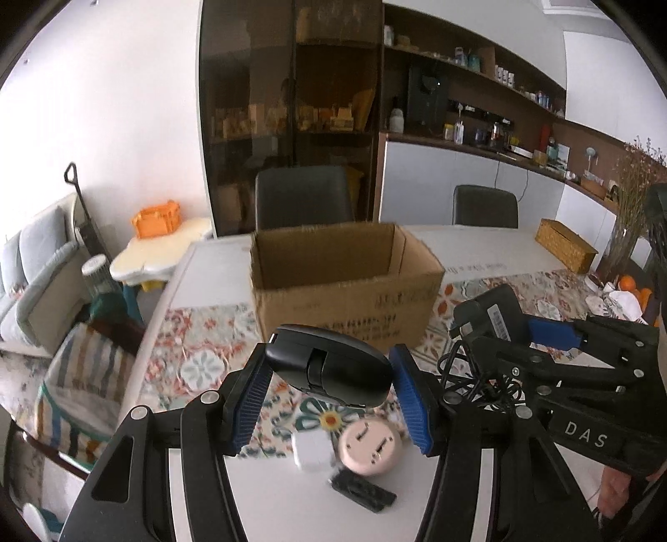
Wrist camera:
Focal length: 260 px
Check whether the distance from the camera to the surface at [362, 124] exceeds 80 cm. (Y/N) Y
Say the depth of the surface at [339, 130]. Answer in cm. 107.7
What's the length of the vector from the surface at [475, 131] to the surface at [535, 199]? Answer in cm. 59.4
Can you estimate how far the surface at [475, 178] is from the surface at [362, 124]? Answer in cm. 66.5
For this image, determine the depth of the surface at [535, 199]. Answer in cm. 122.4
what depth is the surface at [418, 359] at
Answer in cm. 37.0
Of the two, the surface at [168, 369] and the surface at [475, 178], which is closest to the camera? surface at [168, 369]
